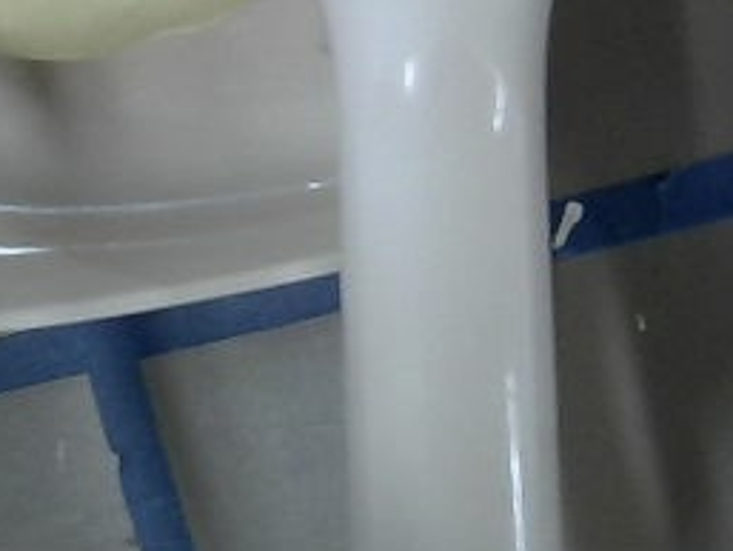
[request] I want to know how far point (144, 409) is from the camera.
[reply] 232 mm
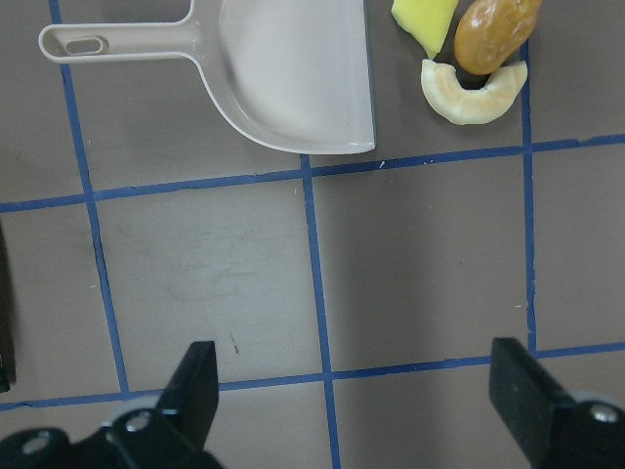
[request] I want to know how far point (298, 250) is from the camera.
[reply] 508 mm
